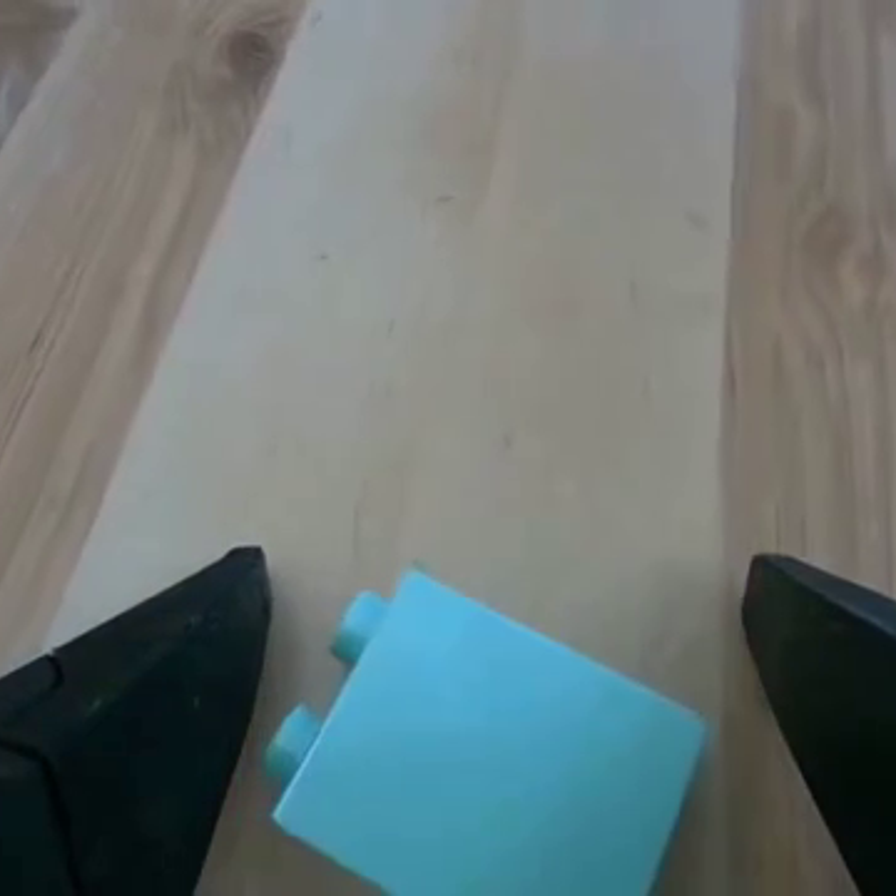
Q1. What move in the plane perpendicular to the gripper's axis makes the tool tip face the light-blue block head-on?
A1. Lining up the fingers on the light-blue block means moving them 0.2 cm right and 0.5 cm down.

